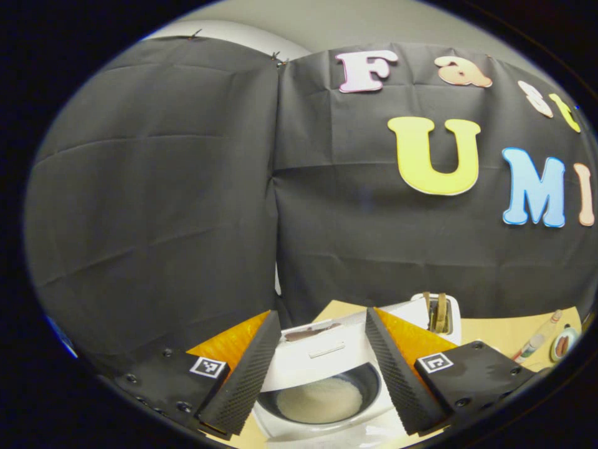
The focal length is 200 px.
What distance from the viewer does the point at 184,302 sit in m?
0.627

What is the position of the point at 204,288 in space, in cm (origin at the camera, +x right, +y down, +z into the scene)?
(-38.7, 28.7, 69.7)

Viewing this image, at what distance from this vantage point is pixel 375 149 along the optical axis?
66.1 centimetres

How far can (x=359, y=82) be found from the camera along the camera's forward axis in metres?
0.655

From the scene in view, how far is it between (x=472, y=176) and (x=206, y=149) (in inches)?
38.92

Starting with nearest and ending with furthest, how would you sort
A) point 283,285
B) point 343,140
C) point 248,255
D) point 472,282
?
point 472,282 < point 343,140 < point 248,255 < point 283,285

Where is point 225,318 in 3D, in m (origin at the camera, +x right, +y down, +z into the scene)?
(-0.338, 0.472, 0.759)

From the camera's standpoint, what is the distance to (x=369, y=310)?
14.2 cm

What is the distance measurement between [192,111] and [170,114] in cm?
10.2

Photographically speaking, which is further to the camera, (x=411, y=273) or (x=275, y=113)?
(x=275, y=113)

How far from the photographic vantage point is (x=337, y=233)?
791mm

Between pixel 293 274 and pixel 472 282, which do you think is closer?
pixel 472 282

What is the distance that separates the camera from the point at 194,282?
666mm

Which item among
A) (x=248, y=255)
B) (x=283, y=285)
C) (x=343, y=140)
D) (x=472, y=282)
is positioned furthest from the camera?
(x=283, y=285)

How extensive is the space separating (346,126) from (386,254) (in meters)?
0.608

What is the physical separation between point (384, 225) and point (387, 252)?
11.6 cm

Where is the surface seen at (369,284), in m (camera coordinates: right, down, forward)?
(0.282, 0.274, 0.732)

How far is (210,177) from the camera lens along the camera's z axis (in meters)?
0.712

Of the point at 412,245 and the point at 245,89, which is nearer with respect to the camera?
the point at 412,245

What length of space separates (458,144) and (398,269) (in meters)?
0.575

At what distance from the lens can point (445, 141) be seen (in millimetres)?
501

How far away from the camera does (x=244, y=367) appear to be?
2.88 inches

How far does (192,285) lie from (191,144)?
609 mm
